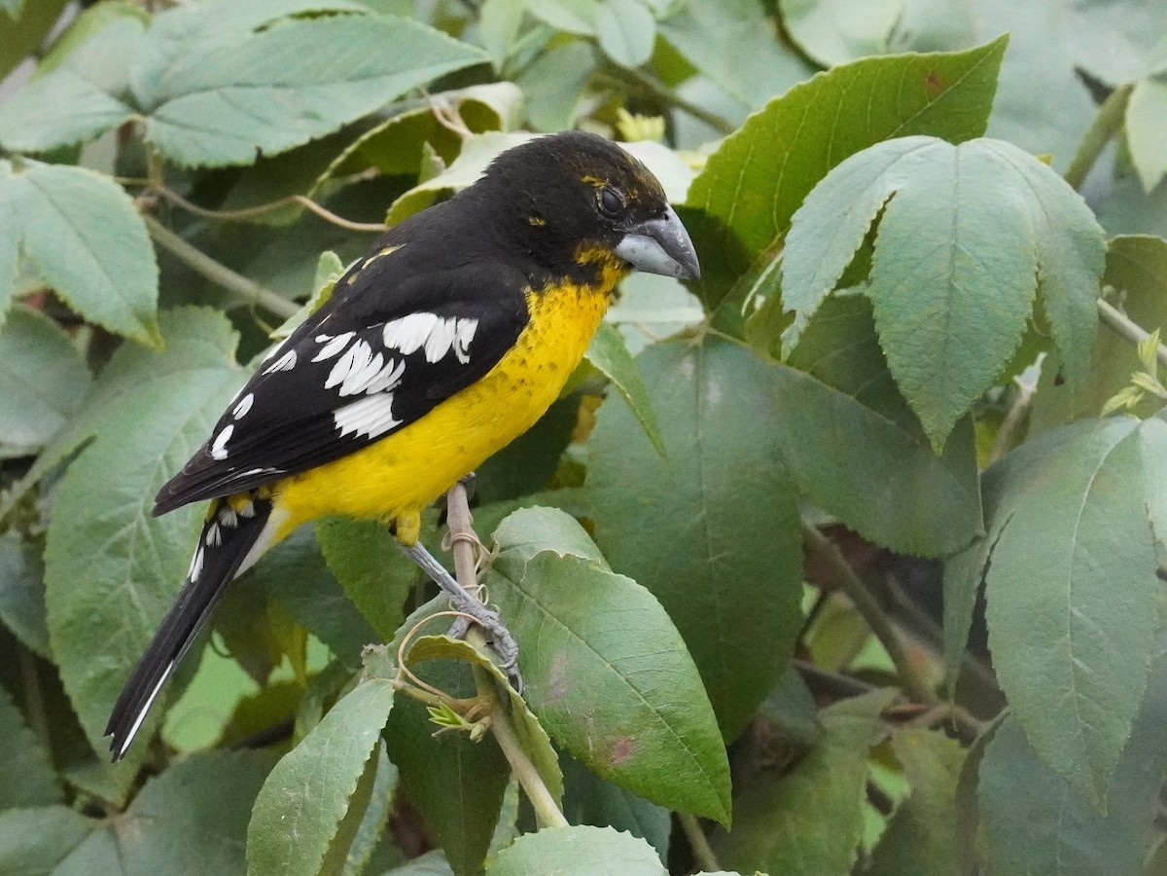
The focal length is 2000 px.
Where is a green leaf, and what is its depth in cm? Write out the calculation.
Pixel: (118, 506)
Edge pixels: (89, 741), (188, 310)
Span in the image = √((188 - 89)² + (741 - 310)²) = 442 px
Actual span ≈ 11.5 cm
Depth = focal length · actual span / span in the image = 2000 · 11.5 / 442 = 52.0 cm
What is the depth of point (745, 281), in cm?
53.4
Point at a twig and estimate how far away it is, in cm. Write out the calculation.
Pixel: (483, 677)
Edge pixels: (450, 489), (539, 822)
Span in the image = √((539 - 450)² + (822 - 489)²) = 345 px
Actual span ≈ 7.8 cm
Depth = focal length · actual span / span in the image = 2000 · 7.8 / 345 = 45.2 cm
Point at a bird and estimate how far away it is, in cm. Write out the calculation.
Pixel: (418, 374)
Edge pixels: (105, 729), (642, 164)
Span in the image = √((642 - 105)² + (729 - 164)²) = 779 px
Actual span ≈ 21.6 cm
Depth = focal length · actual span / span in the image = 2000 · 21.6 / 779 = 55.5 cm
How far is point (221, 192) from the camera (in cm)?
62.7
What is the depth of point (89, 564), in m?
0.517
